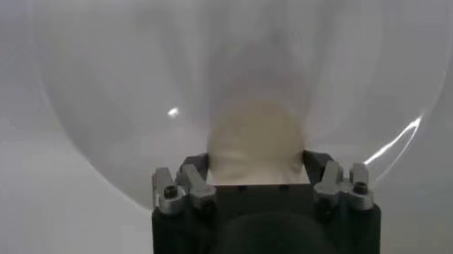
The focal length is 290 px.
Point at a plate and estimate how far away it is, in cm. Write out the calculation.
Location: (125, 63)
Edge pixels: (39, 68), (447, 68)
Size in the image = 447 − 39 = 408 px
Actual size ≈ 32.7 cm
Depth = focal length × actual size ÷ size in the image = 290 × 32.7 ÷ 408 = 23.2 cm
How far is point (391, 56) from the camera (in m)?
0.251
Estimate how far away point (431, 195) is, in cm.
27.9
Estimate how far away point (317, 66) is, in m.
0.246
